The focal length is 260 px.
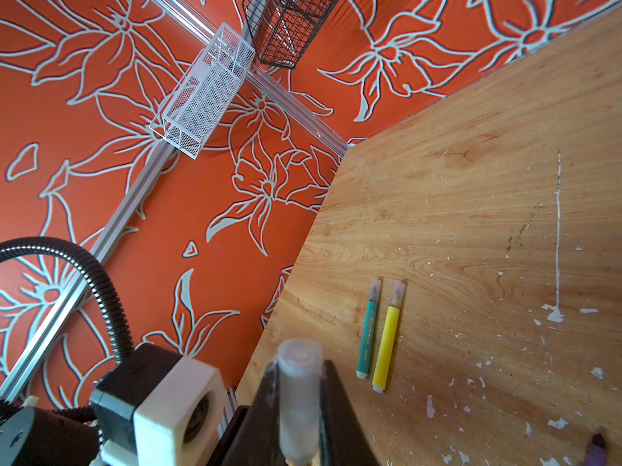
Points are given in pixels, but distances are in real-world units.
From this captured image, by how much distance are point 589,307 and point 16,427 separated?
15.56 inches

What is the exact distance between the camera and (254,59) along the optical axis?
2.148 ft

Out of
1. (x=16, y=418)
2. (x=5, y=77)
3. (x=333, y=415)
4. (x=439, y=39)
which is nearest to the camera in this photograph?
(x=333, y=415)

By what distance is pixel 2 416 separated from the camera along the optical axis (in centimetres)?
15.4

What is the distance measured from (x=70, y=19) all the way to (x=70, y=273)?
1.749 feet

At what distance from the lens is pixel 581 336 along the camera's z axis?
0.214m

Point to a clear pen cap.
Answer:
(297,387)

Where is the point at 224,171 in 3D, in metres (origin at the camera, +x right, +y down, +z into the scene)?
(-0.238, -0.159, 0.696)

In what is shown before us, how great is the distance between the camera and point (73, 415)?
161 millimetres

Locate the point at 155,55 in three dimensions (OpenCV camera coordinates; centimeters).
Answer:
(-39.1, -41.7, 62.6)

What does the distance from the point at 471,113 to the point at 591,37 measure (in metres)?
0.140

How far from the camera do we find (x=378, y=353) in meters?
0.363

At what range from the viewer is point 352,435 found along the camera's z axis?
0.208 feet

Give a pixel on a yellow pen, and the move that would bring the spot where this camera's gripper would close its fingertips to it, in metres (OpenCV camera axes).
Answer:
(388, 339), offset (0.104, 0.081, 0.251)

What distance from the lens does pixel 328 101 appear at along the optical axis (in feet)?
2.346

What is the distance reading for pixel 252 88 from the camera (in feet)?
2.419

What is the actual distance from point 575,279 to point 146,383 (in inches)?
12.62

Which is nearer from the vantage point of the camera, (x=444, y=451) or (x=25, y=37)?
(x=444, y=451)

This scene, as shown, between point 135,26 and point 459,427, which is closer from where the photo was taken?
point 459,427
